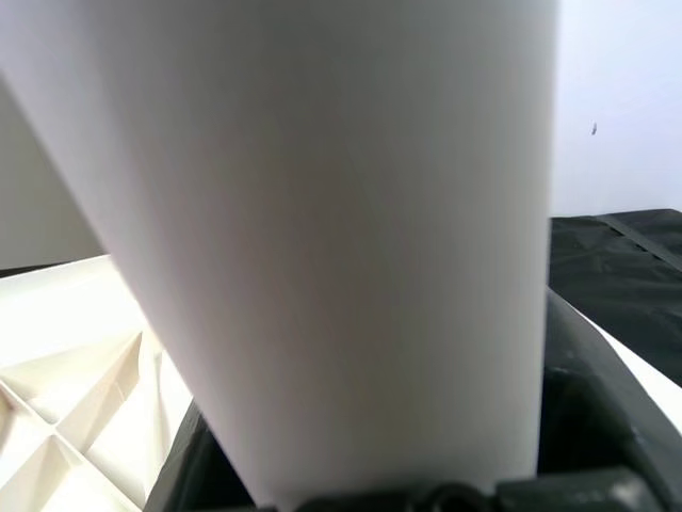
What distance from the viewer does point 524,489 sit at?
5.5 cm

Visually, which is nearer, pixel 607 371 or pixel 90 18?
pixel 90 18

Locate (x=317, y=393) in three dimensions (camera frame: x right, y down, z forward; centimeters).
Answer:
(-0.4, 2.0, 6.0)

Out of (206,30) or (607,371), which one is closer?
(206,30)

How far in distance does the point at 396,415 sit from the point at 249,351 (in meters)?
0.023

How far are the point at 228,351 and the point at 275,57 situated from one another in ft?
0.126

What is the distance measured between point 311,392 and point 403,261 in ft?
0.075

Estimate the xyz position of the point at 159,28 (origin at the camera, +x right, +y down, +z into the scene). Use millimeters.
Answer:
(-18, -22, 43)

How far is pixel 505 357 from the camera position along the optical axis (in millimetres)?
63

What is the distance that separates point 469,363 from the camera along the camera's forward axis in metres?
0.061

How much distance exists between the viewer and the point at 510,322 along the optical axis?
61 millimetres

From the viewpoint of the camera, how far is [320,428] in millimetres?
62

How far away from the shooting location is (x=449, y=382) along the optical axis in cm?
6.1

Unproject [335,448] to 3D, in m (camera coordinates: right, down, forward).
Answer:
(-0.001, 0.029, 0.064)

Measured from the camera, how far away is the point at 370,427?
62mm

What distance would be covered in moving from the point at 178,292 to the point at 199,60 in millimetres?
30

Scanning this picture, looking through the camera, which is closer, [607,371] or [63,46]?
[63,46]

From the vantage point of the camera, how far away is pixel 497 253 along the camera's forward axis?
56 mm

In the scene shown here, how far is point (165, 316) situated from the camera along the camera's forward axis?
6.1 centimetres
